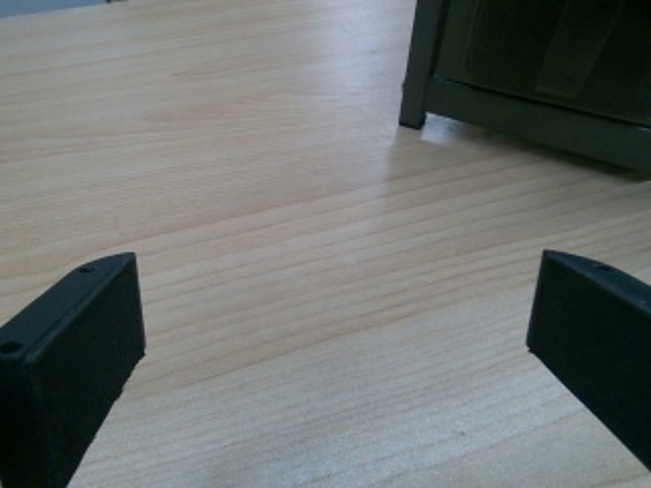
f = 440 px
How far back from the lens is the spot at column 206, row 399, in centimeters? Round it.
16
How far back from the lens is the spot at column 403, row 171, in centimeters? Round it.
26
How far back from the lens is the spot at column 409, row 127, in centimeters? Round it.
29
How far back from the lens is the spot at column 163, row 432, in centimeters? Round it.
15
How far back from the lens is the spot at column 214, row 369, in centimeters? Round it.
17
